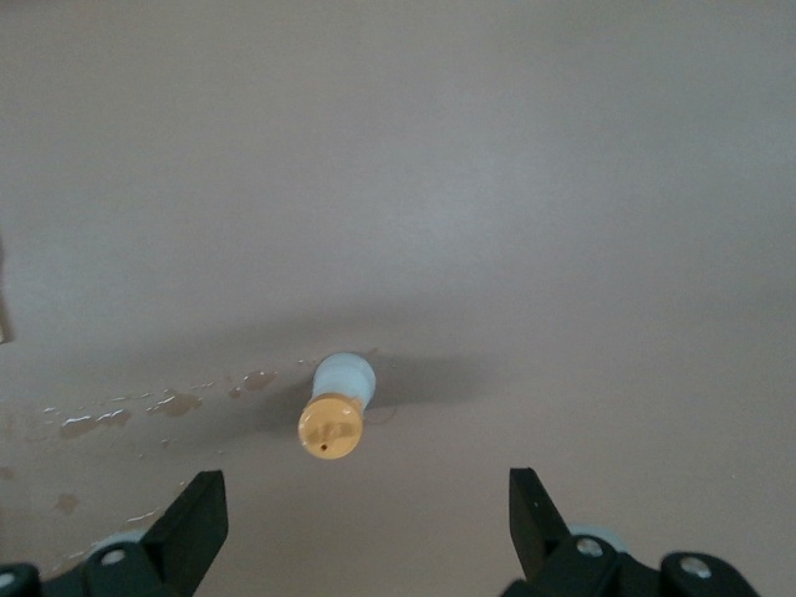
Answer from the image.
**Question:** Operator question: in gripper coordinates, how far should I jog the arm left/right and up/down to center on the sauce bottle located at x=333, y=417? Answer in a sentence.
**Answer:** The alignment correction needed for the sauce bottle located at x=333, y=417 in the gripper frame is 4.4 cm left and 6.8 cm down.

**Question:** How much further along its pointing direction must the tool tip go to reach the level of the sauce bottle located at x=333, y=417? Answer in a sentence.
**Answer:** Measured along the approach axis, the fingertips are short of the sauce bottle located at x=333, y=417 by 24.0 cm.

